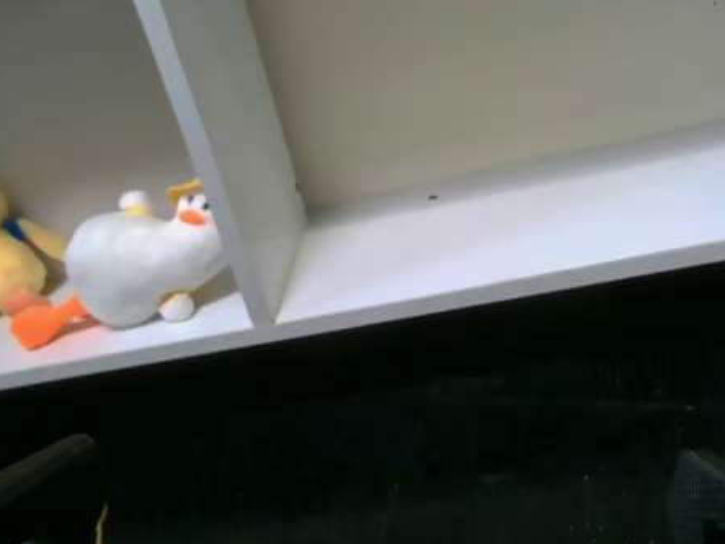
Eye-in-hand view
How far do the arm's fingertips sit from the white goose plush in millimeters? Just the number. 274
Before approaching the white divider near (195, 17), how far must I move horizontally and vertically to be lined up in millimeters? 91 to the left, 66 up
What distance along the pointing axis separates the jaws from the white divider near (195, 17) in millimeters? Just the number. 239
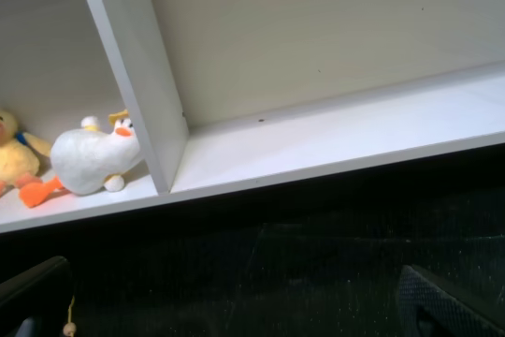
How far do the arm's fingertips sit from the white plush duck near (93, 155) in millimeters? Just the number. 274
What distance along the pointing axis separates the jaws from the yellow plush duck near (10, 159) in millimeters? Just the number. 300
